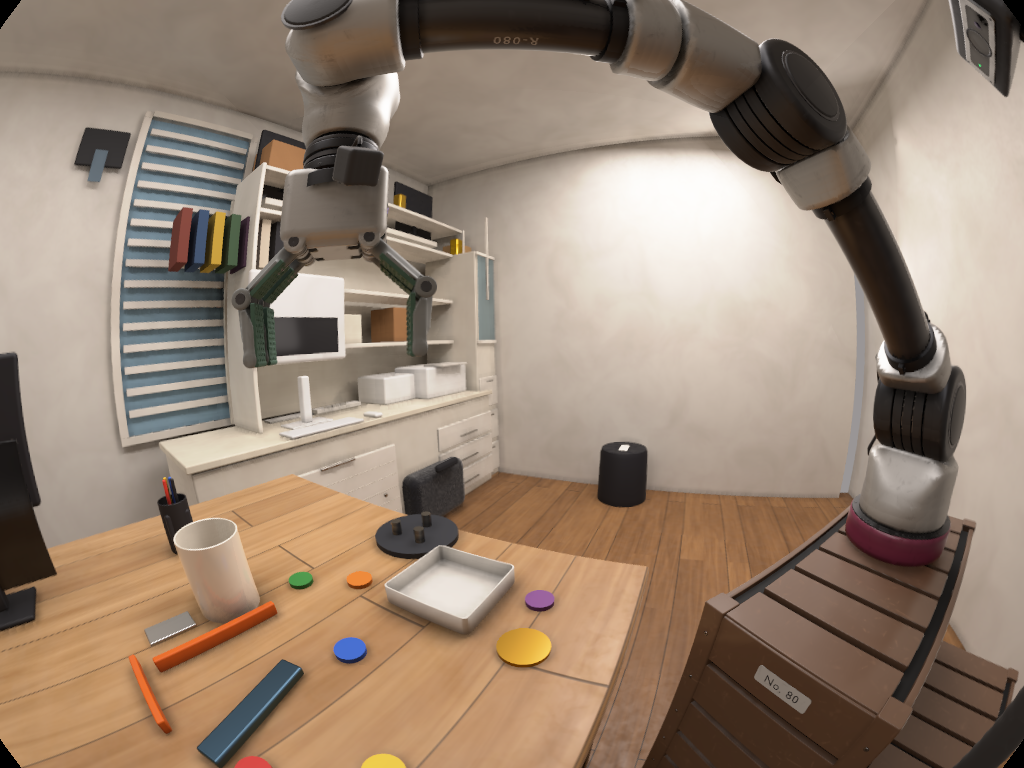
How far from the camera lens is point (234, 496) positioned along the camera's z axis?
80.9 centimetres

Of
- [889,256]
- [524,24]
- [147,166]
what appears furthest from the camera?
[147,166]

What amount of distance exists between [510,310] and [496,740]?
2922mm

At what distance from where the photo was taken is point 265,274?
0.22 meters

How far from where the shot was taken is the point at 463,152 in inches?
103.24

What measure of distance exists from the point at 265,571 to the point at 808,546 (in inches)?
34.42

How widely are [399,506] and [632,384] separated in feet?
5.89

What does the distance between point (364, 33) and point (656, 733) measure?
1.48m

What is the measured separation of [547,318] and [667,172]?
4.878 ft

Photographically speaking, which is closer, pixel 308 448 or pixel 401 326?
pixel 308 448

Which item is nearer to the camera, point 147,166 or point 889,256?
point 889,256

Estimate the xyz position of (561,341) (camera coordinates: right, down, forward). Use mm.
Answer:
(380, -326, 2855)

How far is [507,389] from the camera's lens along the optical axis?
3.11 meters

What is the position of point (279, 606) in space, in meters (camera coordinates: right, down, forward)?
(-0.360, 0.344, 0.432)

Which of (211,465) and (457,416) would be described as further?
(457,416)

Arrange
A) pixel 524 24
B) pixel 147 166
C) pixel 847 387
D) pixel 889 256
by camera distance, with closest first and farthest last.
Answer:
pixel 524 24 < pixel 889 256 < pixel 147 166 < pixel 847 387

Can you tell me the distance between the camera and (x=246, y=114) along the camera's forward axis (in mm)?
1519

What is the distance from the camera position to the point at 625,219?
2.51 meters

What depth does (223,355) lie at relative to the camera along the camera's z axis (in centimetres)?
168.1

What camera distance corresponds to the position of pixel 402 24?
158mm

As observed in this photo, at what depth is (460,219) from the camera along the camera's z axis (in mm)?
3132

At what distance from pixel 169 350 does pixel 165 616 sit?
171.4 centimetres

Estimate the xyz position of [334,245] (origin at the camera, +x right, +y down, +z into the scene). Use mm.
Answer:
(-126, -99, 234)
